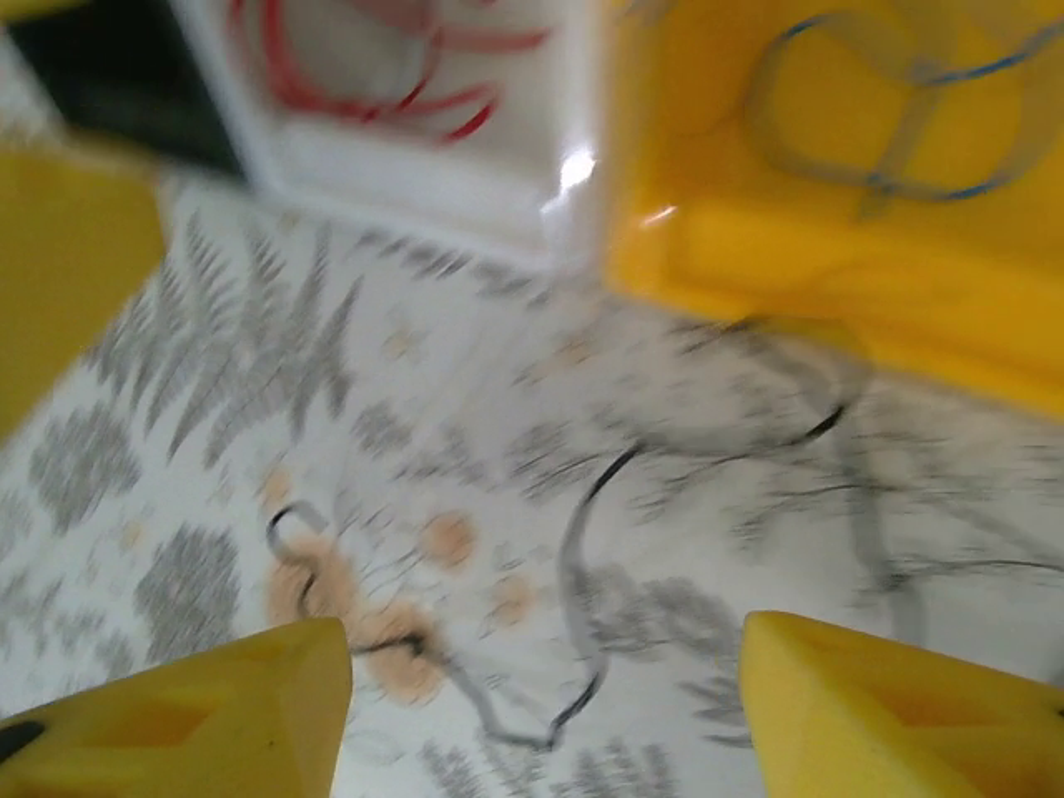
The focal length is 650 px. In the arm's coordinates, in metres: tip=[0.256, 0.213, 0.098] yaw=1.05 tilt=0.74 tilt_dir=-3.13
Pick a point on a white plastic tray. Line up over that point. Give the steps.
White plastic tray: pixel (501, 192)
Going straight down, the gripper lands at: (677, 585)
Error right in the image ≈ -0.027 m
Error up in the image ≈ 0.095 m
Image right, in the arm's axes = (cos(yaw), sin(yaw)) = (cos(1.05), sin(1.05)) = (0.498, 0.867)
Image up, in the arm's axes = (-sin(yaw), cos(yaw)) = (-0.867, 0.498)
Move = error right · image right + error up · image up = -0.027 · (0.498, 0.867) + 0.095 · (-0.867, 0.498) = (-0.096, 0.024) m
New position = tip + move = (0.256, 0.213) + (-0.096, 0.024) = (0.160, 0.237) m
Distance to move = √((-0.096)² + 0.024²) = 0.099 m
Lined up to begin with (within 0.02 m)? 0.099 ≥ 0.02, so no
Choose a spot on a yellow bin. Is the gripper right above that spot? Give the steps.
Yellow bin: pixel (848, 162)
Going straight down, the gripper lands at: (677, 585)
Error right in the image ≈ 0.050 m
Error up in the image ≈ 0.104 m
Image right, in the arm's axes = (cos(yaw), sin(yaw)) = (cos(1.05), sin(1.05)) = (0.498, 0.867)
Image up, in the arm's axes = (-sin(yaw), cos(yaw)) = (-0.867, 0.498)
Move = error right · image right + error up · image up = 0.050 · (0.498, 0.867) + 0.104 · (-0.867, 0.498) = (-0.065, 0.095) m
New position = tip + move = (0.256, 0.213) + (-0.065, 0.095) = (0.191, 0.308) m
Distance to move = √((-0.065)² + 0.095²) = 0.115 m
Lined up (within 0.02 m)? 0.115 ≥ 0.02, so no
